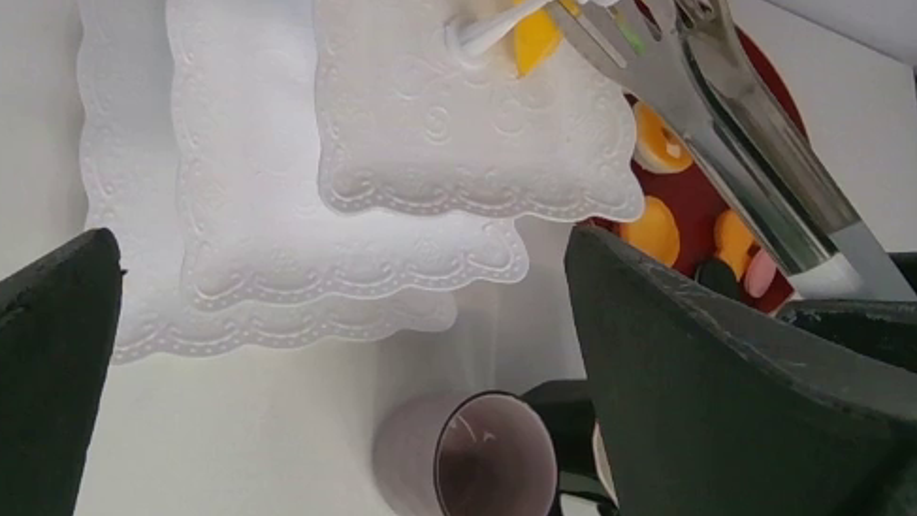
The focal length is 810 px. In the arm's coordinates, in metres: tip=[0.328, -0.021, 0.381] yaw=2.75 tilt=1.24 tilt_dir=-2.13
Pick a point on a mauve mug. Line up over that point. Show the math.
Mauve mug: pixel (462, 458)
Going straight down, the gripper lands at: (78, 361)
Gap right in the image ≈ 0.254 m
Gap up in the image ≈ -0.061 m
Image right, in the arm's axes = (cos(yaw), sin(yaw)) = (cos(2.75), sin(2.75)) = (-0.924, 0.382)
Image up, in the arm's axes = (-sin(yaw), cos(yaw)) = (-0.382, -0.924)
Move = gap right · image right + gap up · image up = 0.254 · (-0.924, 0.382) + (-0.061) · (-0.382, -0.924) = (-0.211, 0.153) m
Target = tip + move = (0.328, -0.021) + (-0.211, 0.153) = (0.117, 0.132) m
Distance to move = √((-0.211)² + 0.153²) = 0.261 m
Lined up to begin with (within 0.02 m)? 0.261 ≥ 0.02, so no
